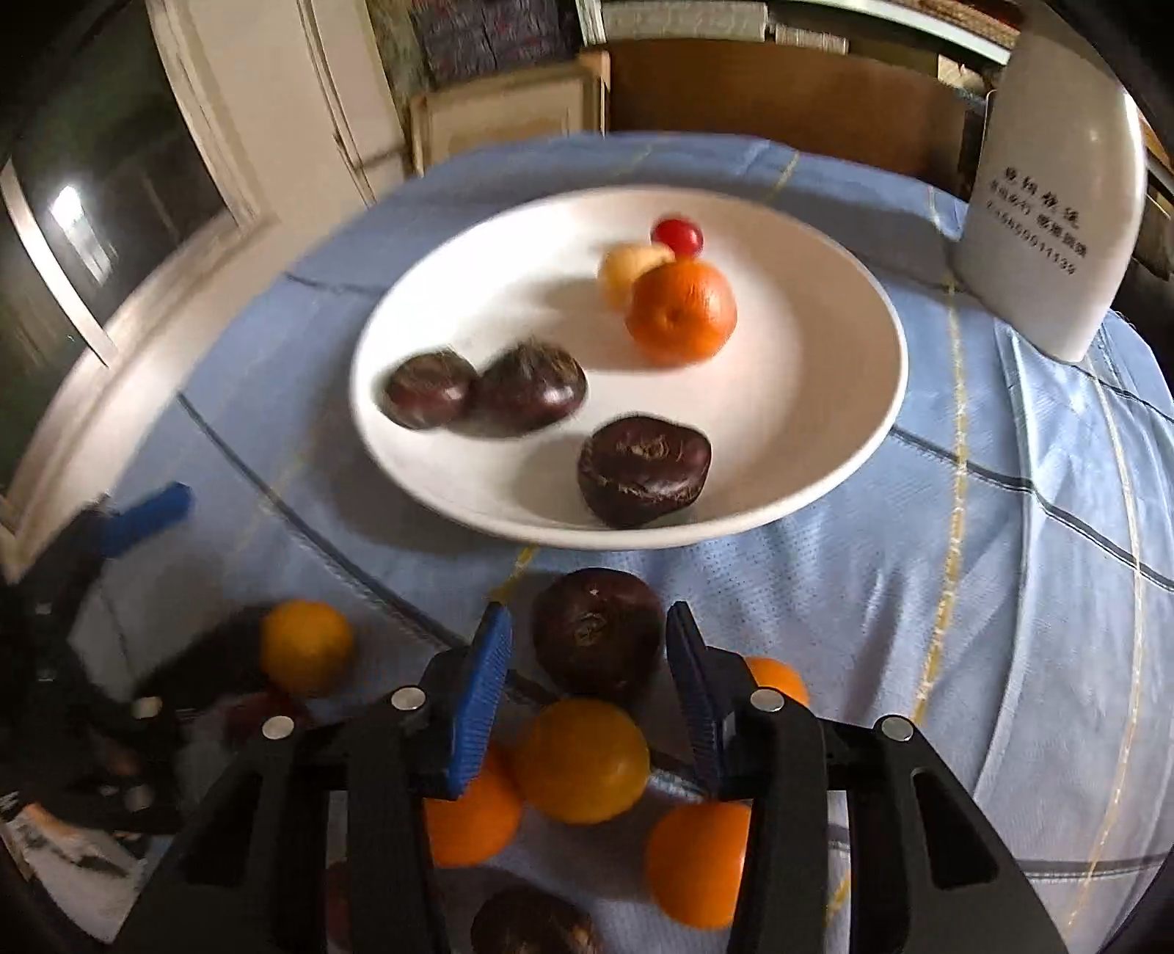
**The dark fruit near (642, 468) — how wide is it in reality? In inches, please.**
around 1.8 inches

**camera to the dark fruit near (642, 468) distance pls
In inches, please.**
around 5.5 inches

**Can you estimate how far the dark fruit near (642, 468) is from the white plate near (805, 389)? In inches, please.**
around 3.7 inches

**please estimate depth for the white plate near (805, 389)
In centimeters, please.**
around 17.8 centimeters

